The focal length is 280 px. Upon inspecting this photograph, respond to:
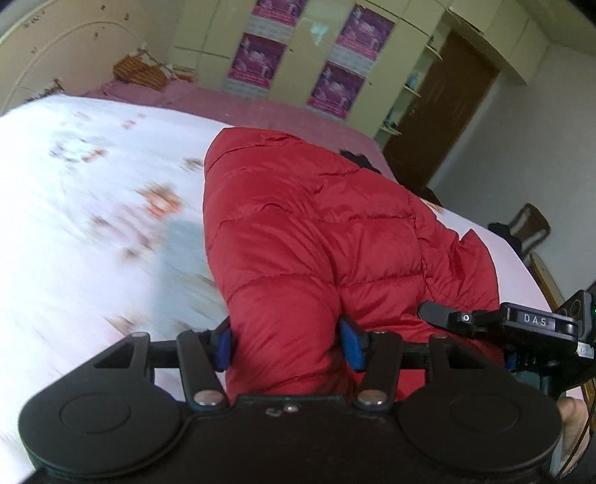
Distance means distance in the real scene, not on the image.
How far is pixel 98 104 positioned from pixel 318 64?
1.993 metres

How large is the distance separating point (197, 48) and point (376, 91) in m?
1.566

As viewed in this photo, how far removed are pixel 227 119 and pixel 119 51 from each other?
817 millimetres

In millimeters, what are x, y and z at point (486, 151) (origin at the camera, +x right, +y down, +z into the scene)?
(2131, -1143, 2344)

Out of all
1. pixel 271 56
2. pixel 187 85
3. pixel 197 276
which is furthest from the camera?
pixel 271 56

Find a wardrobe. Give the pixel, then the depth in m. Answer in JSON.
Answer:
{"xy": [298, 56], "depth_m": 1.826}

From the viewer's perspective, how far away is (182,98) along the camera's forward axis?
134.9 cm

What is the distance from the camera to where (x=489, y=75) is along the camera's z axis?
2.049 metres

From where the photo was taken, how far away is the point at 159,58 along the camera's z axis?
1547 mm

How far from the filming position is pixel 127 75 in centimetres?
111.8

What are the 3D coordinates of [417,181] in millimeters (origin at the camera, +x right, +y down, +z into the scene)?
(1564, -917, 3137)

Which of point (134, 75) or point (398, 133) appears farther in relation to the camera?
point (398, 133)

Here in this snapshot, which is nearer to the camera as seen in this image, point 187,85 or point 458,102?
point 187,85

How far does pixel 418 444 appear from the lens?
1.71 inches

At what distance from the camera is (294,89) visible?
2035 mm

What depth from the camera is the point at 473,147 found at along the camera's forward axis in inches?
100.21

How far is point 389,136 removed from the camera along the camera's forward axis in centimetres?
271.0

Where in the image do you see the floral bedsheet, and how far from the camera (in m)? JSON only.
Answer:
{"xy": [75, 223], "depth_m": 0.256}

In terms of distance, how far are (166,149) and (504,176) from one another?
2927 millimetres
